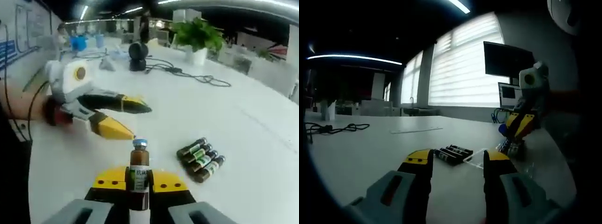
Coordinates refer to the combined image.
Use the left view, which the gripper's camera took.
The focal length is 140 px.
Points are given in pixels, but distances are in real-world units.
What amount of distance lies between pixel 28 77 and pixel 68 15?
320.3cm

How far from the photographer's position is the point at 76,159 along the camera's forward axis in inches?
8.31

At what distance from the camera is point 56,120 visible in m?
0.240

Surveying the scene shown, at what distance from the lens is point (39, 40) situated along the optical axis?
2.173m

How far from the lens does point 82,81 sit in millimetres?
224

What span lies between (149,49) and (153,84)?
0.888 metres

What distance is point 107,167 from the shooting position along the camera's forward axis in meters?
0.210

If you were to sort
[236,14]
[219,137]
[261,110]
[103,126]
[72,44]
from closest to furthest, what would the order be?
[103,126] → [219,137] → [261,110] → [72,44] → [236,14]

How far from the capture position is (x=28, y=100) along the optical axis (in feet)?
0.778

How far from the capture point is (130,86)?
0.483 meters

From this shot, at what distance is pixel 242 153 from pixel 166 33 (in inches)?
152.99

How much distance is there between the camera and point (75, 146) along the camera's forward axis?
0.237m

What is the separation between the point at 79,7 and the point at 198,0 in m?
4.171

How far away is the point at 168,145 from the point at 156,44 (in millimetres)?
1487

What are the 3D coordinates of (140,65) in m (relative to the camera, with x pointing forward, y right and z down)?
(0.617, -0.039, -0.220)

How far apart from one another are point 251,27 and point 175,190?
5.206m

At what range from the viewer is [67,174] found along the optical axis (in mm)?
183

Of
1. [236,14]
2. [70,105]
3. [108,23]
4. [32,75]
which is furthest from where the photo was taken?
[108,23]

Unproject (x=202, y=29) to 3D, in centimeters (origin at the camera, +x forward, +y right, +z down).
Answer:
(66.3, 32.1, -47.7)

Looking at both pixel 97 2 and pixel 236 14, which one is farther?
pixel 97 2

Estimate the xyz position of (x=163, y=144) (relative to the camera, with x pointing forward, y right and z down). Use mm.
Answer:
(265, 28, 63)

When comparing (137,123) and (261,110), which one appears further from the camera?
(261,110)

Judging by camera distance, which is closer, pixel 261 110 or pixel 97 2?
pixel 261 110
